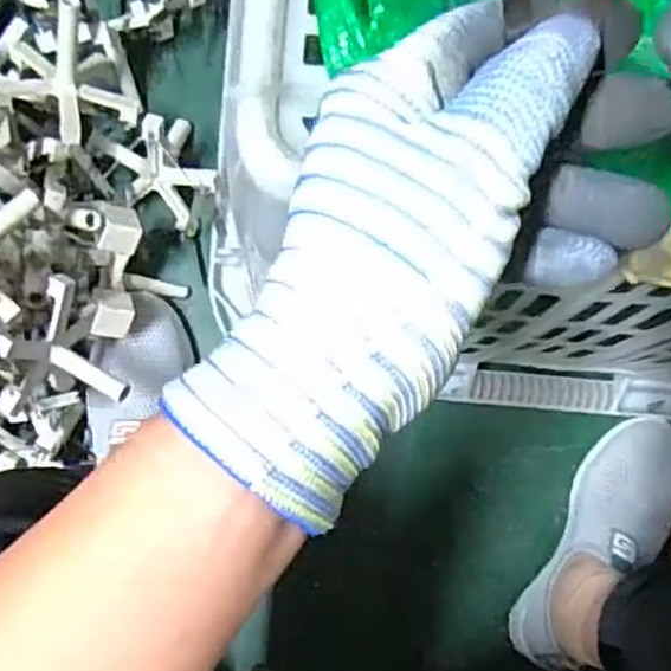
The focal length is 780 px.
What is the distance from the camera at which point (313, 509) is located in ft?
0.649

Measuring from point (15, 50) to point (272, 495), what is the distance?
579mm

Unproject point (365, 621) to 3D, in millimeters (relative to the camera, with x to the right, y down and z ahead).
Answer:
(29, 275, 710)

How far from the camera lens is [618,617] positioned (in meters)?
0.506

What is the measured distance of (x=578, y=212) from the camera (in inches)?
8.96

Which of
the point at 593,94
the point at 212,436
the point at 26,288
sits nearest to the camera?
the point at 212,436

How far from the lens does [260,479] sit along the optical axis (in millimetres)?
184

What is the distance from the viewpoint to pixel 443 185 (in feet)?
0.619

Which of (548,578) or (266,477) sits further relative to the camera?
(548,578)

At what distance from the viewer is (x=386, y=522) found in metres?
0.713

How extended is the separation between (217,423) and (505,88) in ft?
0.349

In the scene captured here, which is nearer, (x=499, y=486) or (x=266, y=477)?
(x=266, y=477)

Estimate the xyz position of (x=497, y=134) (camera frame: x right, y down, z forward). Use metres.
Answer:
(0.038, -0.046, 0.193)

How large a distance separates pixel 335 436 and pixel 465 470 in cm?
52.2

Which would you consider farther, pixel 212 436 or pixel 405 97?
pixel 405 97

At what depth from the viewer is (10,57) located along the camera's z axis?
0.649 metres

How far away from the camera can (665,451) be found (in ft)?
2.205

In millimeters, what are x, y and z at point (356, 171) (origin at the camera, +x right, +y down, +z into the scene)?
(5, -38, 193)

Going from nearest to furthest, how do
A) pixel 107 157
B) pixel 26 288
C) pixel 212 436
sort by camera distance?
pixel 212 436
pixel 26 288
pixel 107 157

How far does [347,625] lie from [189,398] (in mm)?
584

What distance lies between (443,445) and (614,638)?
23.8 centimetres

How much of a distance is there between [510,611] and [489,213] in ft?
1.885

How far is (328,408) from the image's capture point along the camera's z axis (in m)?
0.188
